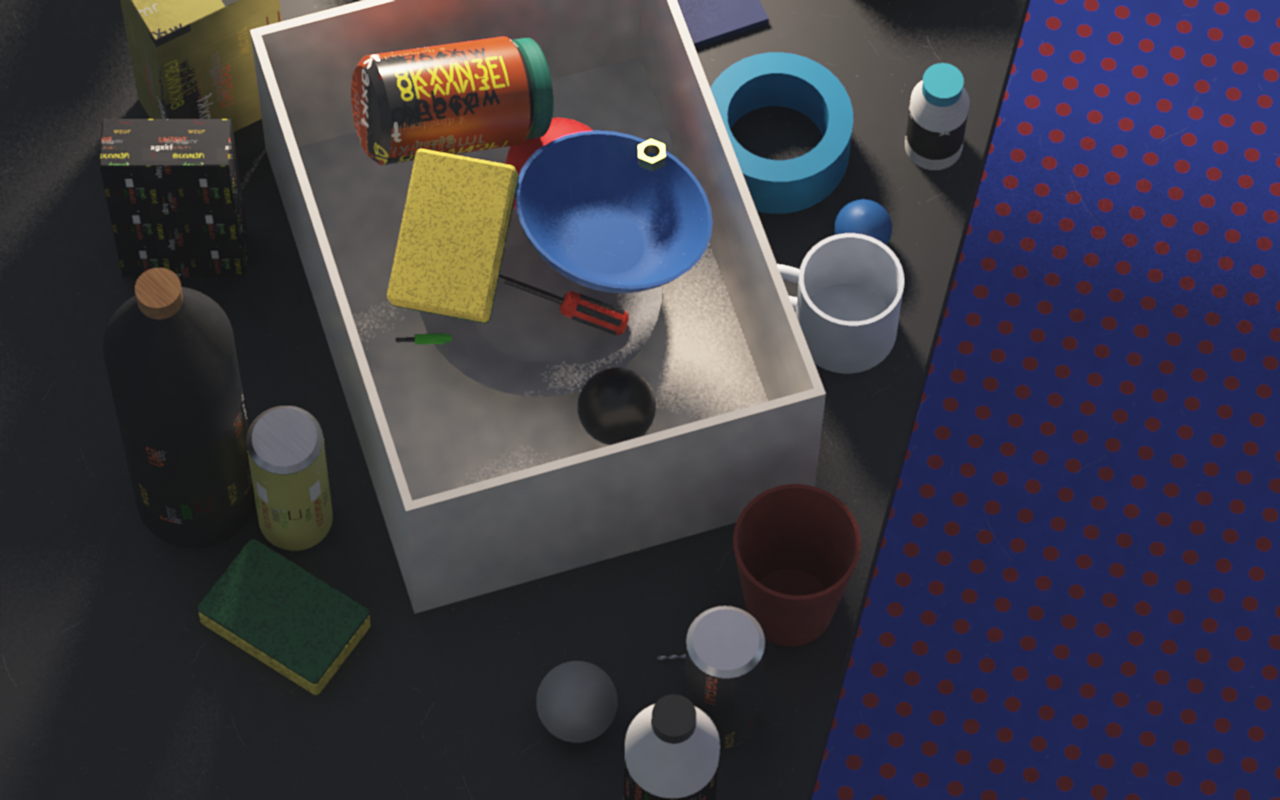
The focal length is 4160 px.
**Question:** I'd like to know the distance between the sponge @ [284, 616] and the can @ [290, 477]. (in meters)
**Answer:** 0.12

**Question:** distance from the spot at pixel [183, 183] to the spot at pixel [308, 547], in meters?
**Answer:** 0.27

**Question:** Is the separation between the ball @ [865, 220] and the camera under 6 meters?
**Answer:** Yes

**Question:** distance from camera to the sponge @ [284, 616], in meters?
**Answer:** 2.93

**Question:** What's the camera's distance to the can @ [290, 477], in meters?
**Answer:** 2.87

